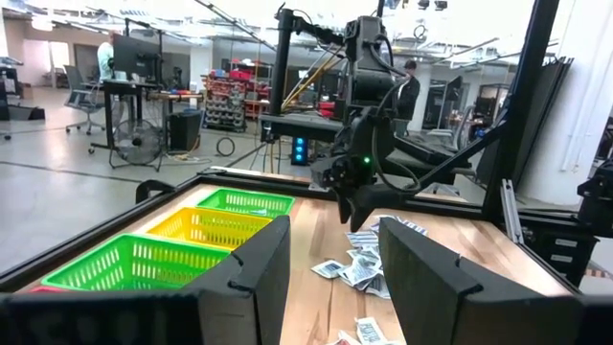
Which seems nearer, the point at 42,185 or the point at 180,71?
the point at 42,185

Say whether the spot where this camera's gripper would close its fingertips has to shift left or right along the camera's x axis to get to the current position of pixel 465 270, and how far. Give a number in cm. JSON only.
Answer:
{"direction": "right", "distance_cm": 2.4}

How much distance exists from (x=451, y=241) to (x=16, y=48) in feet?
22.347

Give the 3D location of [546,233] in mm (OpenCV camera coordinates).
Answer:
(533, 137, 689)

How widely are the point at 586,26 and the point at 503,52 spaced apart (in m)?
1.204

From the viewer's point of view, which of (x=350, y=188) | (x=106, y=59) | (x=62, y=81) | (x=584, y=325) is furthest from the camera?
(x=62, y=81)

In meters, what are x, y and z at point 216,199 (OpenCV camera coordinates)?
(-0.173, 0.052, 0.582)

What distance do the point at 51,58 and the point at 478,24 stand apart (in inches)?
258.88

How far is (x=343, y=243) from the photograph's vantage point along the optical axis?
1.732ft

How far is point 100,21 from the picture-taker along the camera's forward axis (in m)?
4.711

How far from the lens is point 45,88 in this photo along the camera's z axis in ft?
16.907

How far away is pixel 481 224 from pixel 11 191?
11.025ft

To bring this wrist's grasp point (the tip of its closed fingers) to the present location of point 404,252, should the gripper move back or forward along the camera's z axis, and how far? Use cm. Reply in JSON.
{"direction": "back", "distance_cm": 2.6}

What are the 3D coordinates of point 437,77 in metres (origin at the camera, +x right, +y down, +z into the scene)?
(1.976, -1.467, 4.761)

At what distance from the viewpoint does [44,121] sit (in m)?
4.614

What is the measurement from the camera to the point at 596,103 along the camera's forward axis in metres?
3.005

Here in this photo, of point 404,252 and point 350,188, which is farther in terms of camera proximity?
point 350,188

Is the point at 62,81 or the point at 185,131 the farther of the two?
the point at 62,81

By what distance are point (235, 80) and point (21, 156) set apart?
112.35 inches

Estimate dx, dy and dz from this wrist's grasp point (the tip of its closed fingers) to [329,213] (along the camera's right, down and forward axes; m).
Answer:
(0.033, 0.066, 0.539)

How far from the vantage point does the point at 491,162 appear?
74.4 cm

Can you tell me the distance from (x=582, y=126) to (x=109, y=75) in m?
5.103

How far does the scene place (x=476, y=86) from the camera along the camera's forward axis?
463.8 cm

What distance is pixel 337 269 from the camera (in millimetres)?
445

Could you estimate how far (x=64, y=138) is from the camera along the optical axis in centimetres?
405.9

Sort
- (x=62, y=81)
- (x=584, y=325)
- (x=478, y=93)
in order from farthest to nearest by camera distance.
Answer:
(x=62, y=81) > (x=478, y=93) > (x=584, y=325)

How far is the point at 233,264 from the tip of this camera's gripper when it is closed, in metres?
0.049
